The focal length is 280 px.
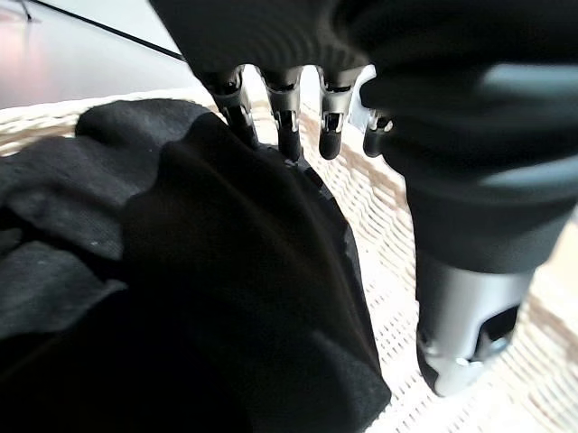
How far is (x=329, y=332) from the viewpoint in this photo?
3.75 inches

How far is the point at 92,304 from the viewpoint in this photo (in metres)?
0.09

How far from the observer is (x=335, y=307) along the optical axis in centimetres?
10.1

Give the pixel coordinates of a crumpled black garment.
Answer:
(162, 271)

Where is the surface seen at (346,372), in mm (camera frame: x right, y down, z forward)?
(16, 44, 90)

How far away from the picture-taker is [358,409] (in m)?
0.09

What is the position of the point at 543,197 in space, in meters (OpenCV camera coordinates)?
(0.044, -0.006, 0.051)

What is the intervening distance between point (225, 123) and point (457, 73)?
0.12 m

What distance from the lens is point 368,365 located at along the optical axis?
0.09 meters

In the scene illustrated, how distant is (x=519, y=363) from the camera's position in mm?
197

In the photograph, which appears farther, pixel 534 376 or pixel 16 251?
pixel 534 376

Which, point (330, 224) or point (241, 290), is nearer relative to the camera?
point (241, 290)

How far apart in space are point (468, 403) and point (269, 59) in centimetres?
24.0

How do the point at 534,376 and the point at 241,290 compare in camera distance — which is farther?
the point at 534,376

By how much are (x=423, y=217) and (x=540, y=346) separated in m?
0.20

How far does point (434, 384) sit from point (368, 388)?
3.4 centimetres

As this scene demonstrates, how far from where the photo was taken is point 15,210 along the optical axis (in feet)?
0.32

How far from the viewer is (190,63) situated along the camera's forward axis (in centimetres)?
9.0
